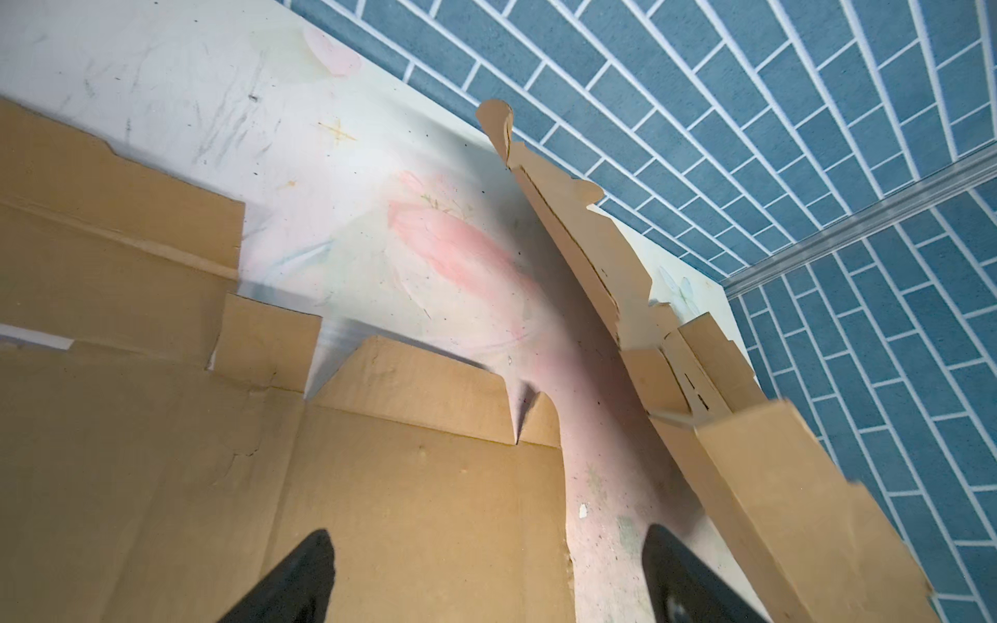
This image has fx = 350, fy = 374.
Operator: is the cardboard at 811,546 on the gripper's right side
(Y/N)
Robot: Y
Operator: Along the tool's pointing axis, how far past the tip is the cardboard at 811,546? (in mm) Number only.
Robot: 74
